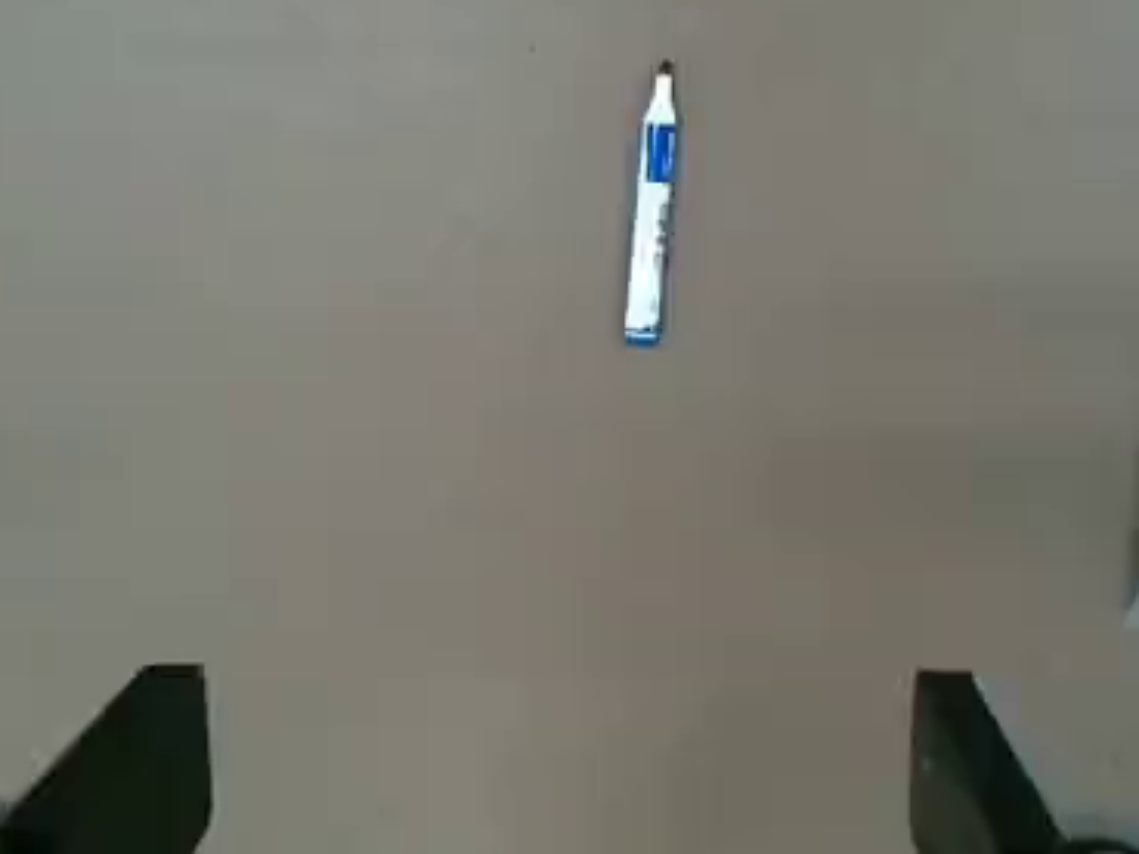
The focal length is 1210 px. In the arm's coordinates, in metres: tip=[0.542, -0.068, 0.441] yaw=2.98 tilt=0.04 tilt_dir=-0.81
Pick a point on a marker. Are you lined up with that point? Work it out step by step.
Marker: pixel (645, 205)
Spot straight below the gripper: (655, 310)
Gap right in the picture: about -0.005 m
Gap up in the picture: about 0.051 m
Picture right, in the arm's axes = (cos(yaw), sin(yaw)) = (cos(2.98), sin(2.98)) = (-0.987, 0.161)
Picture up, in the arm's axes = (-sin(yaw), cos(yaw)) = (-0.161, -0.987)
Move = gap right * picture right + gap up * picture up = -0.005 * (-0.987, 0.161) + 0.051 * (-0.161, -0.987) = (-0.003, -0.051) m
Target = tip + move = (0.542, -0.068) + (-0.003, -0.051) = (0.539, -0.119) m
Length of the move = sqrt((-0.003)^2 + (-0.051)^2) = 0.051 m
Lined up (within 0.02 m)? 0.051 >= 0.02, so no
